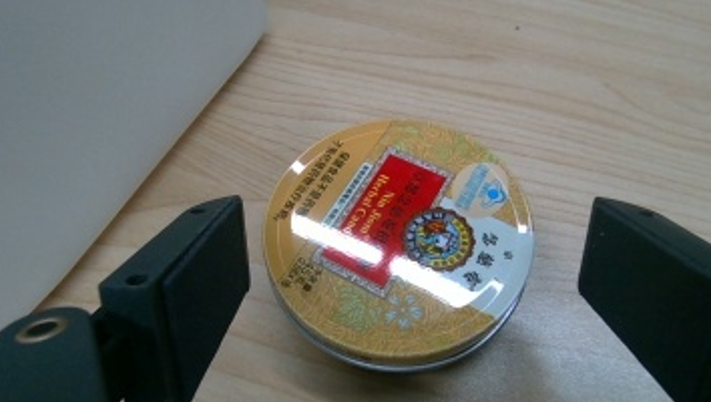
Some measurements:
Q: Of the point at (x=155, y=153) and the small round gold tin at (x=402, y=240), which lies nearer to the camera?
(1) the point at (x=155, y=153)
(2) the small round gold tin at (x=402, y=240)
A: 2
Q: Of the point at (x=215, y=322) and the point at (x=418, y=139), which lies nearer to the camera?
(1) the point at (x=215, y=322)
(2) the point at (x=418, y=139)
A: 1
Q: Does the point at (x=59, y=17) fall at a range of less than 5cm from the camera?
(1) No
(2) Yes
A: 1
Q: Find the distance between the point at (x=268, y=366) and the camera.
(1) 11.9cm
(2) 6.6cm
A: 1
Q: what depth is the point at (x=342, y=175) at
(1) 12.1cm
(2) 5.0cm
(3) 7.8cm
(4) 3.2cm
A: 1
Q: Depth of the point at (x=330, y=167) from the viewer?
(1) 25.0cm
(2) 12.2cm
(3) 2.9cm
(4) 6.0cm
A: 2
